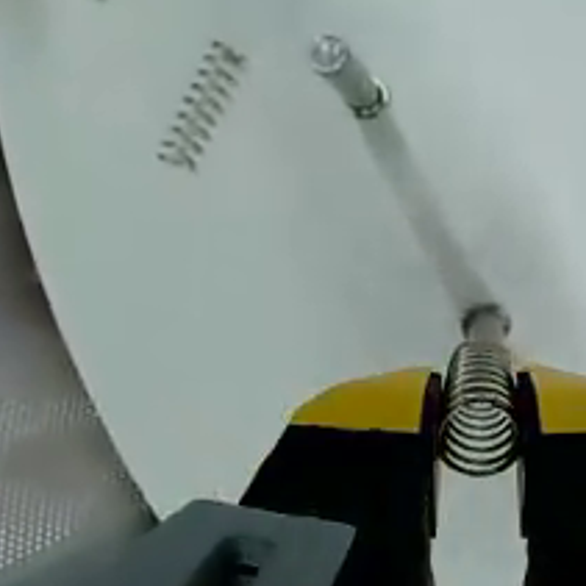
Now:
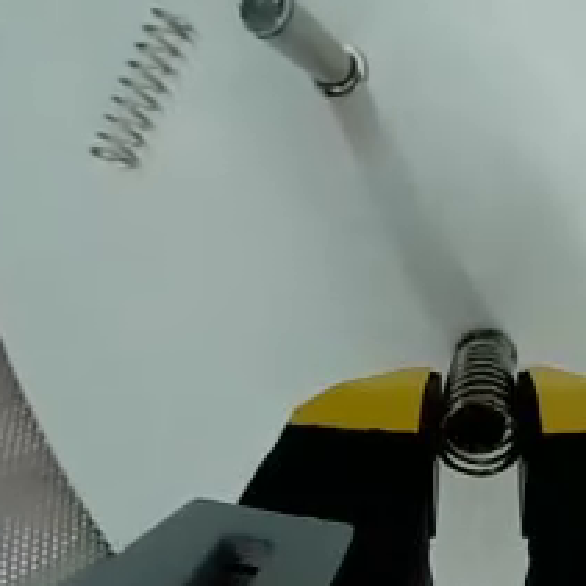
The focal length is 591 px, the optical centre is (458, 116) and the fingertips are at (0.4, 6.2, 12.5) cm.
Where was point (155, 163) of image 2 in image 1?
[212, 172]
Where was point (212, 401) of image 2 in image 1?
[254, 376]
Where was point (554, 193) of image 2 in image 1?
[556, 213]
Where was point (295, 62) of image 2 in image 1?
[338, 91]
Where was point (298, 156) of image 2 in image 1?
[333, 173]
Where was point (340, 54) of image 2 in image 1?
[369, 82]
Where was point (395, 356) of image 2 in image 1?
[402, 358]
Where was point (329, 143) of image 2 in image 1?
[359, 161]
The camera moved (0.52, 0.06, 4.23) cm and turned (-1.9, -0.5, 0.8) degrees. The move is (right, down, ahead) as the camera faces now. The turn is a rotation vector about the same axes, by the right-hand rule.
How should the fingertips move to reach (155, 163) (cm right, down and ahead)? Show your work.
Same point in image 1: (212, 172)
Lens distortion: too large to triangulate
Depth by eye ≈ 17.2 cm
Right of the camera ≈ -9.7 cm
Down from the camera ≈ 1.5 cm
From the fingertips = (right, down, depth) − fingertips = (-9.7, 1.5, 17.2) − (0.4, 6.2, 12.5) = (-10.1, -4.7, 4.7) cm
Between the fingers? no
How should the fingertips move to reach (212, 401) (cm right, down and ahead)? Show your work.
Same point in image 1: (254, 376)
Lens distortion: too large to triangulate
Depth by eye ≈ 15.7 cm
Right of the camera ≈ -7.7 cm
Down from the camera ≈ 8.9 cm
From the fingertips = (right, down, depth) − fingertips = (-7.7, 8.9, 15.7) − (0.4, 6.2, 12.5) = (-8.1, 2.7, 3.2) cm
Between the fingers? no
